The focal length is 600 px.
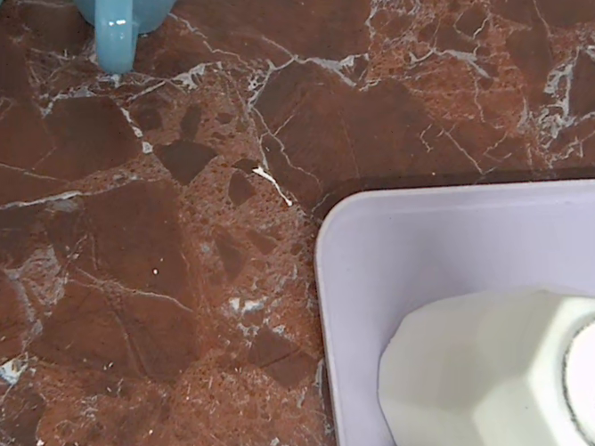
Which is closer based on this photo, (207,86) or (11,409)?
(11,409)

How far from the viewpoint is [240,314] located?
0.302 m

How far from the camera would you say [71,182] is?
11.61 inches

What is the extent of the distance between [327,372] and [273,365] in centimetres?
2.7

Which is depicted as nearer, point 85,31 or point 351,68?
point 85,31

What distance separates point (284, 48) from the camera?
34.6cm

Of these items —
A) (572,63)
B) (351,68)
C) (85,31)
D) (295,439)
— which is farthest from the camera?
(572,63)

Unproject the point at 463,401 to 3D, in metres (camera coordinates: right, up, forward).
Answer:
(0.062, -0.063, 0.239)

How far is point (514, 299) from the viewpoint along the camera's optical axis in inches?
9.47

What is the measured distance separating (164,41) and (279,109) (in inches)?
2.91

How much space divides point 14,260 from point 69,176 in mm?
47

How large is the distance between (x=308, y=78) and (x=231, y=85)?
1.81 inches

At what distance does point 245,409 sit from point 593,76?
0.296 metres

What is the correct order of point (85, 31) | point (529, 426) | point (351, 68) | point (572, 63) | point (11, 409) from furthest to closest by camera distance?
point (572, 63)
point (351, 68)
point (85, 31)
point (11, 409)
point (529, 426)

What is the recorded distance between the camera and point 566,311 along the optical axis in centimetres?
22.0

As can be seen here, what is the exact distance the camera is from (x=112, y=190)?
30.0 centimetres

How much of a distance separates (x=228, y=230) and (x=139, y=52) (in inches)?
4.14

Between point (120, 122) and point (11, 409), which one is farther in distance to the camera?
point (120, 122)

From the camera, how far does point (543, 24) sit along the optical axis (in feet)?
1.312

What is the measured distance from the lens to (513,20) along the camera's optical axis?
39.5 centimetres

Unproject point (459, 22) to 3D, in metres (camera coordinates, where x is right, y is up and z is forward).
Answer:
(0.100, 0.119, 0.383)

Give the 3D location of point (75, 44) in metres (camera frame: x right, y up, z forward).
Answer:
(-0.122, 0.092, 0.313)

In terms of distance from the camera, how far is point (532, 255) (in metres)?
0.351
